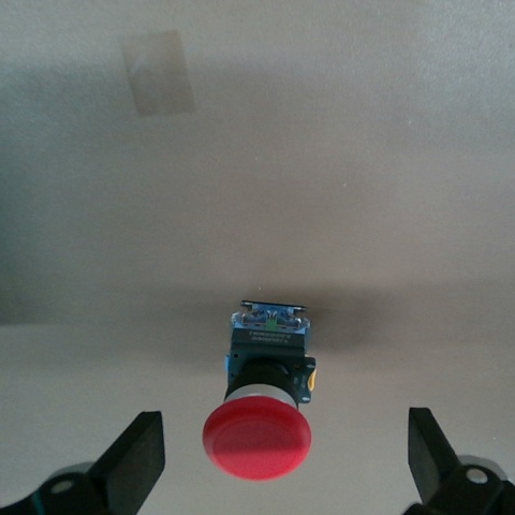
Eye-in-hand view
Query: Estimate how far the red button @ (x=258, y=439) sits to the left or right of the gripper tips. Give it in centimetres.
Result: Left: 0.9 centimeters
